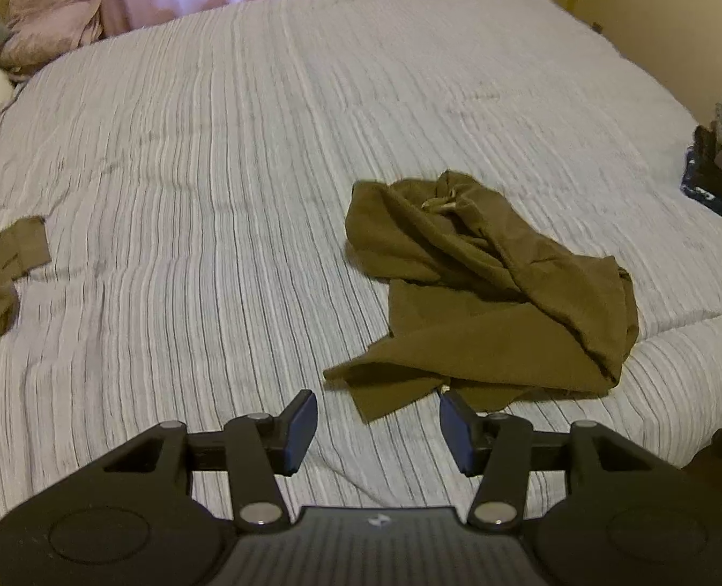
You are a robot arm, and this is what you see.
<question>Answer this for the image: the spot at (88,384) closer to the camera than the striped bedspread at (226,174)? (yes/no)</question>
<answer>Yes.</answer>
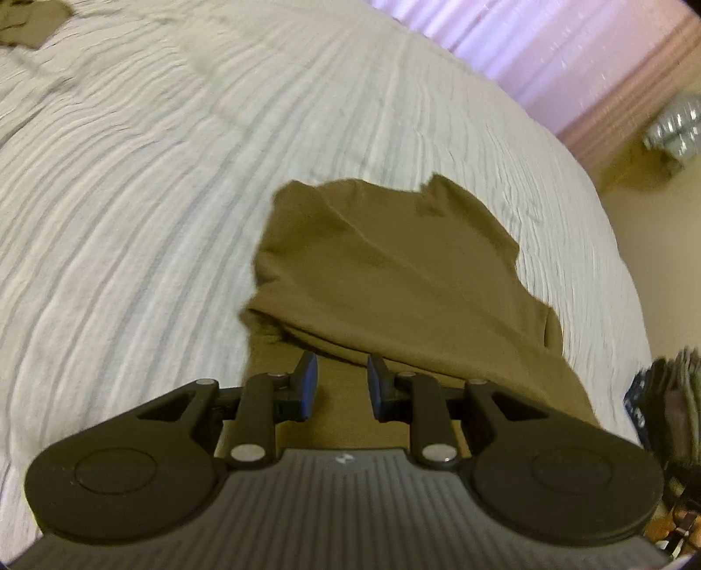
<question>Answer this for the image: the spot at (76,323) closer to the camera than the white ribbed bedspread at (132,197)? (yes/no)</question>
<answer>Yes.</answer>
